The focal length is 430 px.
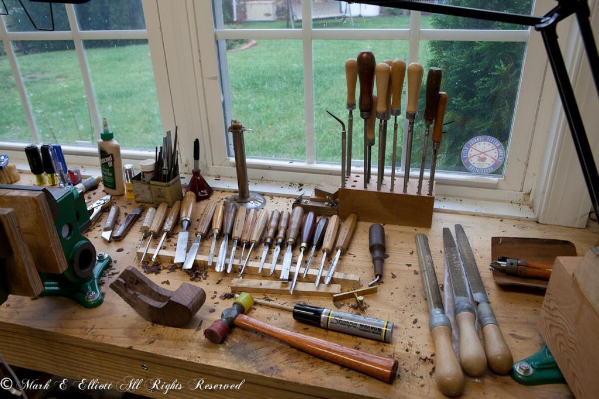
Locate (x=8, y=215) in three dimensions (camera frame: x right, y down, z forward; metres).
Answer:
(-0.46, 0.02, 0.68)

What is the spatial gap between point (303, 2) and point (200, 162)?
62cm

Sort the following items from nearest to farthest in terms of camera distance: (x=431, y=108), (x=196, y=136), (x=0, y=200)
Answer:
(x=0, y=200), (x=431, y=108), (x=196, y=136)

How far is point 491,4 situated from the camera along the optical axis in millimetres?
1088

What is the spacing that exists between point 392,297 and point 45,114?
4.80ft

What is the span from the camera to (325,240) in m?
1.05

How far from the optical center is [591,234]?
1.09 m

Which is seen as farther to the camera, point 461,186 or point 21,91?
point 21,91

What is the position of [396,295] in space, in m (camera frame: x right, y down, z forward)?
(0.20, 0.20, 0.90)

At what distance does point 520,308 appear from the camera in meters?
0.85

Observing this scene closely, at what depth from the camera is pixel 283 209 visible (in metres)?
1.26

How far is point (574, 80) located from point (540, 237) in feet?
1.26

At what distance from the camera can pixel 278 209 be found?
1.27 metres

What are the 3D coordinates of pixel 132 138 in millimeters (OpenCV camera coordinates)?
(-609, -221, 1568)

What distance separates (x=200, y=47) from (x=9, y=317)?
0.88 metres

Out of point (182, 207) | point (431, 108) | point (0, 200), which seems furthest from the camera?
point (182, 207)

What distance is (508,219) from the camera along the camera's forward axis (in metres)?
1.19

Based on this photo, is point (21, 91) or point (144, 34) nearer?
point (144, 34)

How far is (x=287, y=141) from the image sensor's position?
1419 millimetres

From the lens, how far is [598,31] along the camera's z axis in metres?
0.96

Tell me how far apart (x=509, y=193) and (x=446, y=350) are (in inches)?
27.8

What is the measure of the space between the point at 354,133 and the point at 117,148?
745 mm
